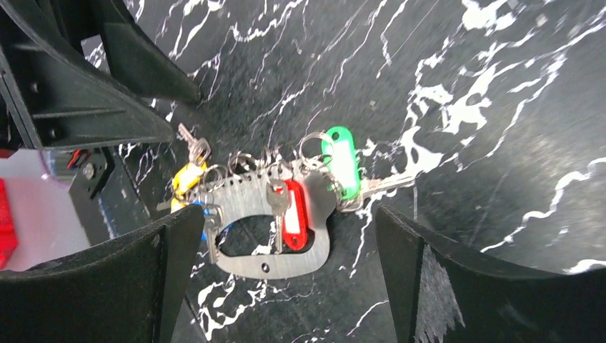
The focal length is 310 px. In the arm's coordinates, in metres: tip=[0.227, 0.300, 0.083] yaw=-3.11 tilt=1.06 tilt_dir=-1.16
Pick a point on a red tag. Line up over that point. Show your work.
Red tag: pixel (295, 214)
Where the gripper would land: (347, 206)
Error right in the image ≈ -0.032 m
Error up in the image ≈ -0.005 m
Image right, in the arm's axes = (cos(yaw), sin(yaw)) = (cos(-3.11), sin(-3.11)) = (-1.000, -0.032)
Image up, in the arm's axes = (-sin(yaw), cos(yaw)) = (0.032, -1.000)
Move = error right × image right + error up × image up = -0.032 × (-1.000, -0.032) + (-0.005) × (0.032, -1.000) = (0.032, 0.006) m
Goal = tip + move = (0.227, 0.300) + (0.032, 0.006) = (0.259, 0.306) m
Distance to move = √(0.032² + 0.006²) = 0.033 m
Lined up before the move (within 0.02 m)? 0.033 ≥ 0.02, so no
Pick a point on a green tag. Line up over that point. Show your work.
Green tag: pixel (344, 162)
Where the gripper would land: (347, 206)
Error right in the image ≈ -0.001 m
Error up in the image ≈ 0.029 m
Image right, in the arm's axes = (cos(yaw), sin(yaw)) = (cos(-3.11), sin(-3.11)) = (-1.000, -0.032)
Image up, in the arm's axes = (-sin(yaw), cos(yaw)) = (0.032, -1.000)
Move = error right × image right + error up × image up = -0.001 × (-1.000, -0.032) + 0.029 × (0.032, -1.000) = (0.002, -0.029) m
Goal = tip + move = (0.227, 0.300) + (0.002, -0.029) = (0.229, 0.271) m
Distance to move = √(0.002² + (-0.029)²) = 0.029 m
Lined up before the move (within 0.02 m)? 0.029 ≥ 0.02, so no
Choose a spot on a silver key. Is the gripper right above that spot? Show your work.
Silver key: pixel (199, 146)
Where the gripper would land: (347, 206)
Error right in the image ≈ -0.144 m
Error up in the image ≈ 0.053 m
Image right, in the arm's axes = (cos(yaw), sin(yaw)) = (cos(-3.11), sin(-3.11)) = (-1.000, -0.032)
Image up, in the arm's axes = (-sin(yaw), cos(yaw)) = (0.032, -1.000)
Move = error right × image right + error up × image up = -0.144 × (-1.000, -0.032) + 0.053 × (0.032, -1.000) = (0.146, -0.048) m
Goal = tip + move = (0.227, 0.300) + (0.146, -0.048) = (0.373, 0.252) m
Distance to move = √(0.146² + (-0.048)²) = 0.154 m
Lined up (within 0.02 m)? 0.154 ≥ 0.02, so no
